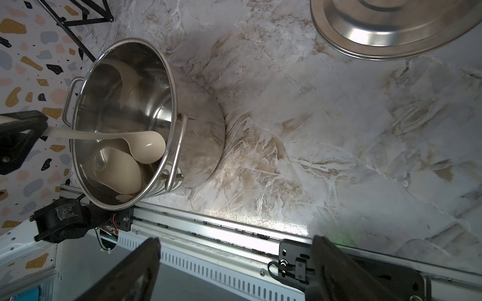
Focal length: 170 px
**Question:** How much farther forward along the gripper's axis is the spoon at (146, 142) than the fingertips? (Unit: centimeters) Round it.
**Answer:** 28 cm

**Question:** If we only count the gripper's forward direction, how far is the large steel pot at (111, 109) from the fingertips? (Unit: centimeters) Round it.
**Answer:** 30 cm

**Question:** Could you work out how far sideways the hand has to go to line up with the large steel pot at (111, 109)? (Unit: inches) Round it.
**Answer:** Left: 11 in

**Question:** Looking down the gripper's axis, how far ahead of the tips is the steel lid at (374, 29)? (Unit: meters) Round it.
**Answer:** 0.27 m

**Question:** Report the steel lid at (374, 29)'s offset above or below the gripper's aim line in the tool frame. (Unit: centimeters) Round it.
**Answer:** Up: 13 cm

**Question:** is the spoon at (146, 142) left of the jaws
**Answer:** Yes

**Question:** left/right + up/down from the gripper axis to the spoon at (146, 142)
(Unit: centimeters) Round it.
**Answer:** Left: 21 cm / down: 7 cm

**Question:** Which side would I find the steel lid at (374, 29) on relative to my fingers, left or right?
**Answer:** Right

